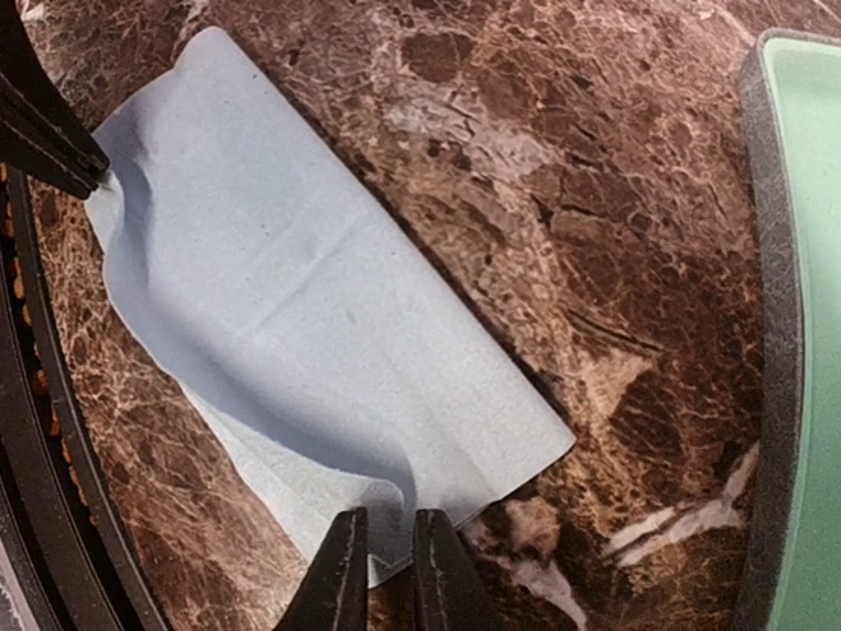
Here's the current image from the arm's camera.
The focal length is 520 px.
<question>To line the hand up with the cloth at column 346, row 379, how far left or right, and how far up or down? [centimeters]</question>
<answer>The in-plane displacement between the gripper axis and the cloth amounts to 0.9 cm to the left and 2.0 cm up.</answer>
